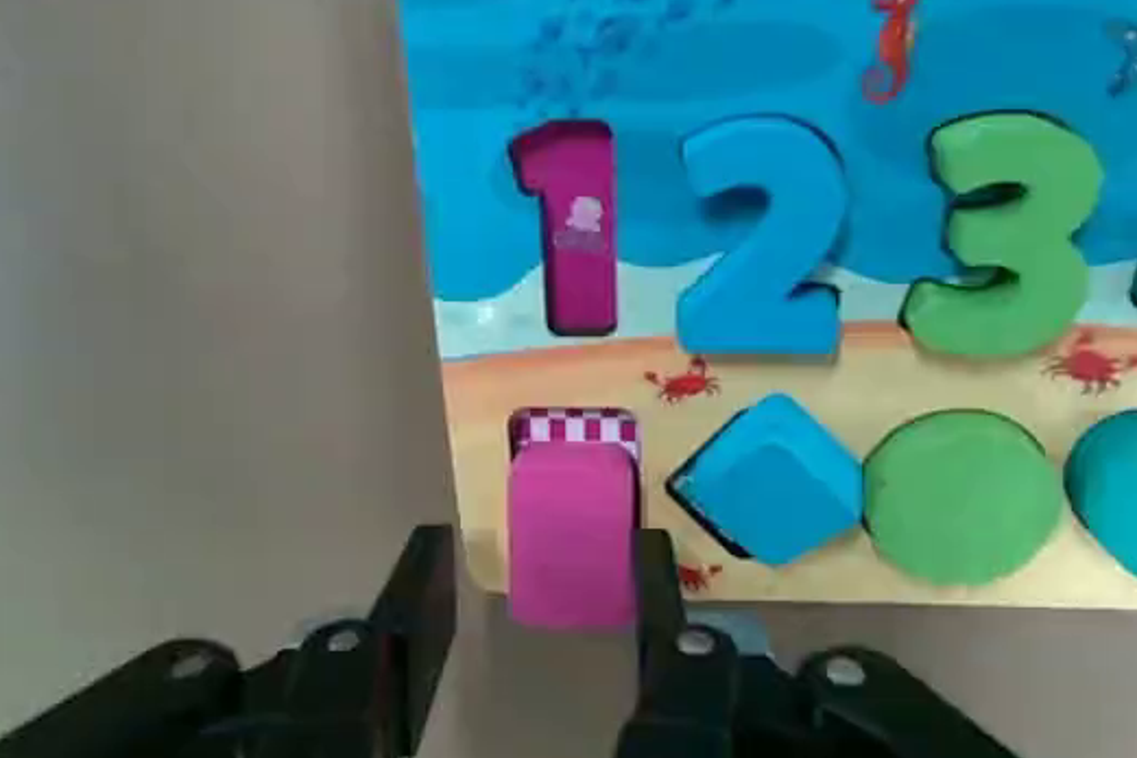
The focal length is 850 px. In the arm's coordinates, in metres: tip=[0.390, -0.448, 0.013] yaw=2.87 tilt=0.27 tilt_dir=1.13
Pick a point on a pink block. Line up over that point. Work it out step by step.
Pink block: pixel (570, 490)
Where the gripper would land: (541, 570)
Error right in the picture ≈ 0.005 m
Error up in the picture ≈ 0.018 m
Picture right, in the arm's axes = (cos(yaw), sin(yaw)) = (cos(2.87), sin(2.87)) = (-0.963, 0.268)
Picture up, in the arm's axes = (-sin(yaw), cos(yaw)) = (-0.268, -0.963)
Move = error right × picture right + error up × picture up = 0.005 × (-0.963, 0.268) + 0.018 × (-0.268, -0.963) = (-0.010, -0.016) m
New position = tip + move = (0.390, -0.448) + (-0.010, -0.016) = (0.380, -0.464) m
Length of the move = √((-0.010)² + (-0.016)²) = 0.019 m
Lined up to begin with (within 0.02 m)? 0.019 < 0.02, so yes
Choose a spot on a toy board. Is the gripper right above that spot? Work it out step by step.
Toy board: pixel (847, 88)
Where the gripper would land: (541, 570)
Error right in the picture ≈ 0.049 m
Error up in the picture ≈ 0.086 m
Picture right, in the arm's axes = (cos(yaw), sin(yaw)) = (cos(2.87), sin(2.87)) = (-0.963, 0.268)
Picture up, in the arm's axes = (-sin(yaw), cos(yaw)) = (-0.268, -0.963)
Move = error right × picture right + error up × picture up = 0.049 × (-0.963, 0.268) + 0.086 × (-0.268, -0.963) = (-0.070, -0.070) m
New position = tip + move = (0.390, -0.448) + (-0.070, -0.070) = (0.320, -0.518) m
Length of the move = √((-0.070)² + (-0.070)²) = 0.099 m
Lined up (within 0.02 m)? 0.099 ≥ 0.02, so no
